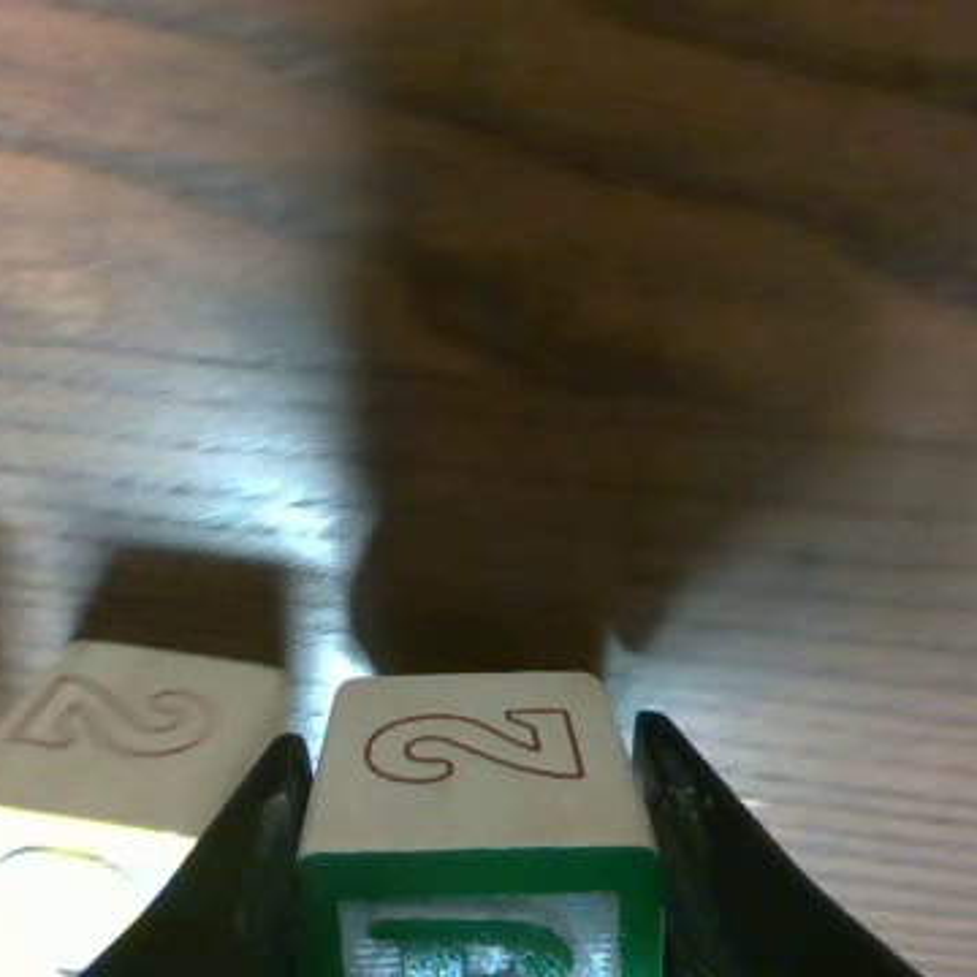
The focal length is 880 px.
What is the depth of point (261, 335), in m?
0.10
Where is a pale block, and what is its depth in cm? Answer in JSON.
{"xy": [74, 810], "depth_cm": 8.4}
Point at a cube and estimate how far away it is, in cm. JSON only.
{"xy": [479, 850], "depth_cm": 6.5}
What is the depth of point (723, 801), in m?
0.07
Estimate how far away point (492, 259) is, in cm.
9.1
